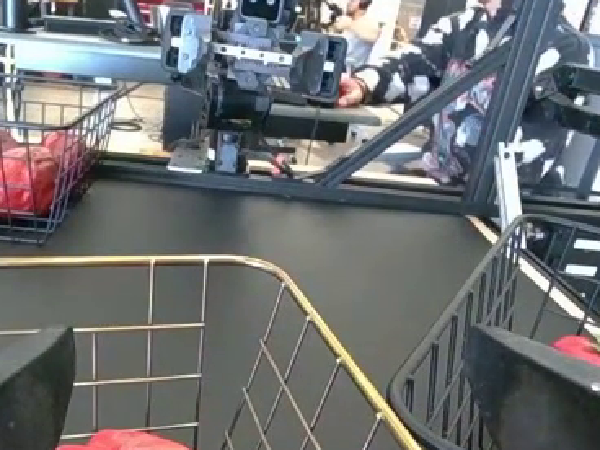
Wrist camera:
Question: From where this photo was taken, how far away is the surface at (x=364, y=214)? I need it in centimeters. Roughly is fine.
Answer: 76cm.

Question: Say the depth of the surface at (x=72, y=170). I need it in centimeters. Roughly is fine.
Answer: 59cm from the camera.

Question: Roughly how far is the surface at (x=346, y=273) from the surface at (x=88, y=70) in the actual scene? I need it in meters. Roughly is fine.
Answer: Looks like 0.77m.

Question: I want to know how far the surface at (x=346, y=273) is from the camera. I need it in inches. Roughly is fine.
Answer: 23in from the camera.

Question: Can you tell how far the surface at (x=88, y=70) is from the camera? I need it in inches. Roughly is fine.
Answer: That's 41in.

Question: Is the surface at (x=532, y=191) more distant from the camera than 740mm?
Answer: yep

